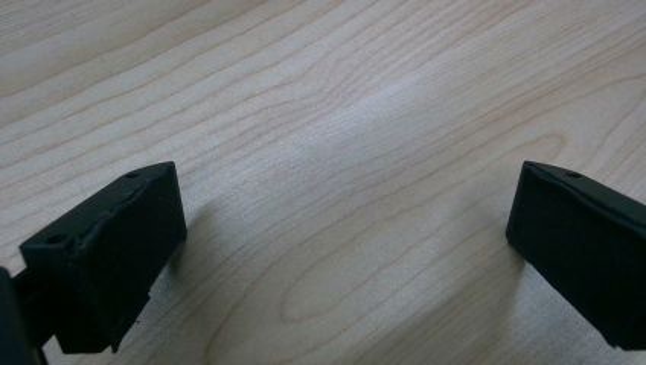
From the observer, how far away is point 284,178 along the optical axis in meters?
0.103

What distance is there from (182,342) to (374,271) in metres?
0.054

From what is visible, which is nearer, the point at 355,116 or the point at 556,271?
the point at 556,271

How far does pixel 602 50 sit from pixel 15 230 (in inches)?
8.15

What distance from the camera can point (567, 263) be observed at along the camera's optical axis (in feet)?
0.227

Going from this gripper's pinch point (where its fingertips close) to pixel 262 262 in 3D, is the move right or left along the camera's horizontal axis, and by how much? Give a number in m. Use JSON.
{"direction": "left", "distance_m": 0.022}

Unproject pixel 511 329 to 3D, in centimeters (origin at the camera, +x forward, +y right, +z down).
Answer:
(8.7, 5.0, 3.9)

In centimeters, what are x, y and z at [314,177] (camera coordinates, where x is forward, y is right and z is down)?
(10.3, -0.3, -0.2)

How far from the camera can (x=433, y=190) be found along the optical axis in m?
0.102

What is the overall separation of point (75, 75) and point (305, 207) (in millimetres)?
97

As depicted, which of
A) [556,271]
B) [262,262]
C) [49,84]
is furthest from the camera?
[49,84]

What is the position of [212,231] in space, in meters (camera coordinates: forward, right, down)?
(0.097, -0.032, 0.014)

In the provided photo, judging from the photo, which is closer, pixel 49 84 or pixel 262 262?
pixel 262 262

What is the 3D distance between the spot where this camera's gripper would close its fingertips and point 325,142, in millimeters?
9

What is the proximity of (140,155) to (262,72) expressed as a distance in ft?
0.164

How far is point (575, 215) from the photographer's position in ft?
0.217

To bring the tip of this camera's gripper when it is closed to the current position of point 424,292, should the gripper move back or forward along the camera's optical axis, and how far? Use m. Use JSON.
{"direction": "back", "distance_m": 0.017}

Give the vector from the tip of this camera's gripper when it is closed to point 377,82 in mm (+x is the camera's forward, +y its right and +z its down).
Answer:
(9, 14, -31)

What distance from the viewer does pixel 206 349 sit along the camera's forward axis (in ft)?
0.280

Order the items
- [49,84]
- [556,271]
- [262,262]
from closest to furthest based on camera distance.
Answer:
[556,271], [262,262], [49,84]

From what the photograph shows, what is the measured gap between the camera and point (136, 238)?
67 mm

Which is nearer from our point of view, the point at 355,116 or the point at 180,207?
the point at 180,207

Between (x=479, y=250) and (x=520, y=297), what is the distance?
1.6 centimetres

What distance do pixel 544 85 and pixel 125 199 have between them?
13.4 cm

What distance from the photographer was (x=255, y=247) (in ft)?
0.313

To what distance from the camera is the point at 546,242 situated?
7.4cm

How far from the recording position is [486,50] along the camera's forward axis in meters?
0.123
